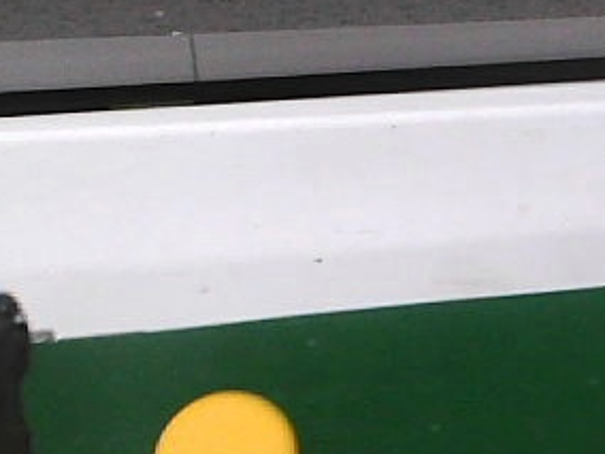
Comparing the point at x=331, y=331 and the point at x=256, y=233, the smaller distance from the camera belongs to the point at x=331, y=331.
The distance from the camera to the point at x=503, y=150 is 54.0 centimetres.
The point at x=273, y=367 has a depth from the camera of 39.2 centimetres.
Along the camera's viewing axis, the point at x=363, y=448 is 37.4 centimetres out.
Along the camera's viewing axis, the point at x=192, y=43 is 53.5 centimetres out.
